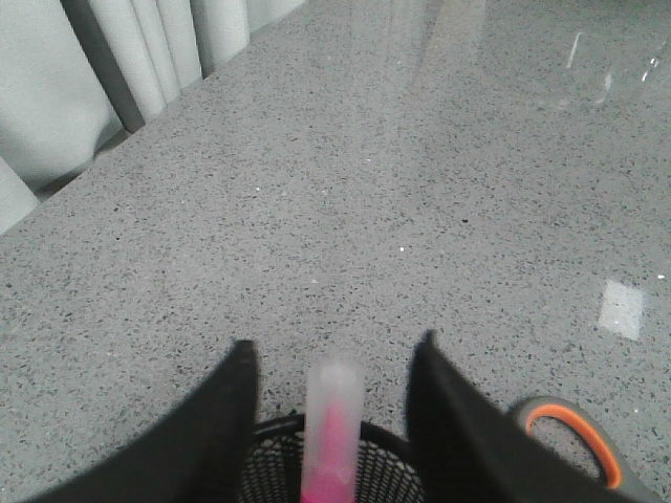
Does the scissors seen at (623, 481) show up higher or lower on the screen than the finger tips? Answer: lower
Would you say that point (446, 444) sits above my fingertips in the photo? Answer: no
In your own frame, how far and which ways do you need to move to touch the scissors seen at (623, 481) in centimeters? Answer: 12.7 right, 11.1 down, 7.6 forward
